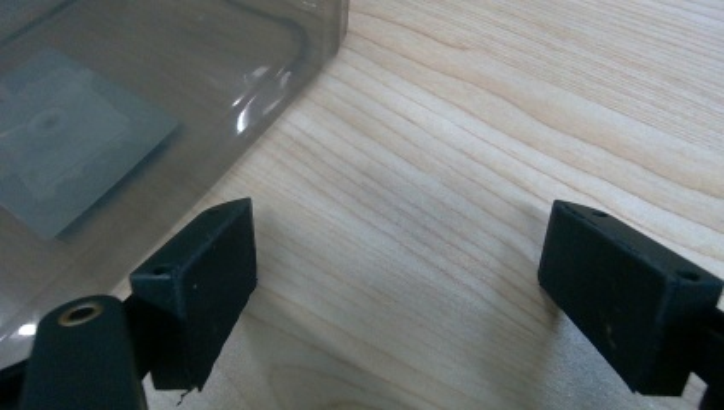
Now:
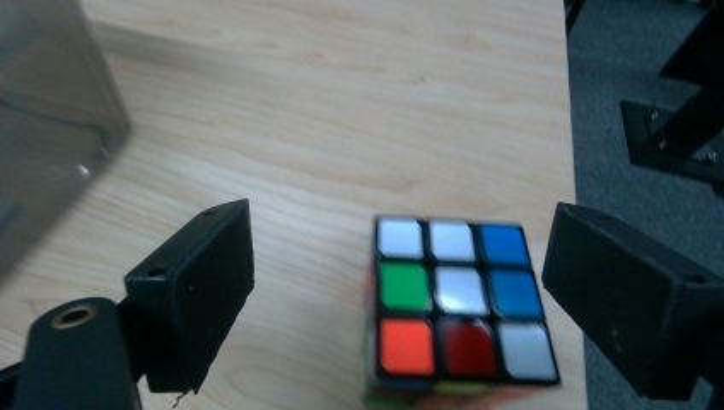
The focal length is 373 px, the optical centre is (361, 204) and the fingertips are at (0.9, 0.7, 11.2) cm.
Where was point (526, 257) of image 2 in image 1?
out of view
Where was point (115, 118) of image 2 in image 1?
[324, 16]
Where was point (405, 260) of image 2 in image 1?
out of view
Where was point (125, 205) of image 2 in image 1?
[323, 154]
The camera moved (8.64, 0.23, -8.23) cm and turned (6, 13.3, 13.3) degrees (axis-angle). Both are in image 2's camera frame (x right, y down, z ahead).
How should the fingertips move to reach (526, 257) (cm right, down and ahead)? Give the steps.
Same point in image 1: out of view, so can't triangulate
Depth ≈ 13.1 cm
Right of the camera = (x - centre x) * depth / focal length = (526 - 361) * 13.1 / 373 = 5.8 cm
Down from the camera = (y - centre y) * depth / focal length = (257 - 204) * 13.1 / 373 = 1.9 cm
From the fingertips = (right, down, depth) - fingertips = (5.8, 1.9, 13.1) - (0.9, 0.7, 11.2) = (4.9, 1.2, 1.9) cm
Would the fingertips close on that exact spot? maybe
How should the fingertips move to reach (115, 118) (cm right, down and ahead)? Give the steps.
Same point in image 1: (324, 16)
Lens distortion: small
Without the rotation = (324, 16) rotated by (-6, -13.3, -13.3) degrees = (198, 76)
Shift in x = 198 - 115 = 83 px
Pixels from centre = 198 - 361 = -163 px
Depth = (focal length * move right - pixels from centre * move ahead) / shift = (373 * 8.64 - (-163) * (-8.23)) / 83 = (3222.72 - 1341.49) / 83 = 1881.23 / 83 = 22.7 cm
Right of the camera ≈ -15.2 cm
Down from the camera ≈ -5.3 cm
From the fingertips = (right, down, depth) - fingertips = (-15.2, -5.3, 22.7) - (0.9, 0.7, 11.2) = (-16.1, -6.0, 11.5) cm
Would the fingertips close on that exact spot? no
